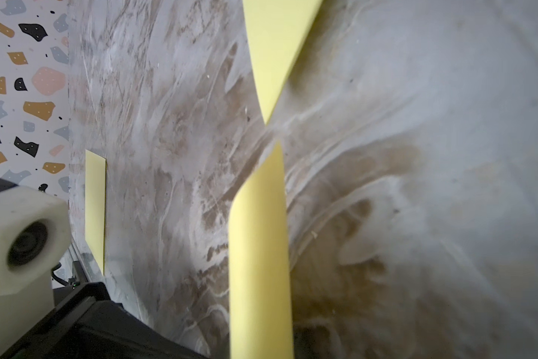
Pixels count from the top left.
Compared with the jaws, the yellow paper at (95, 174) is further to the left in the image.
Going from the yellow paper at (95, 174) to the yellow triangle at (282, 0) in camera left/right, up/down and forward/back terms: 25.0 centimetres to the right, 2.4 centimetres up and 28.1 centimetres back.
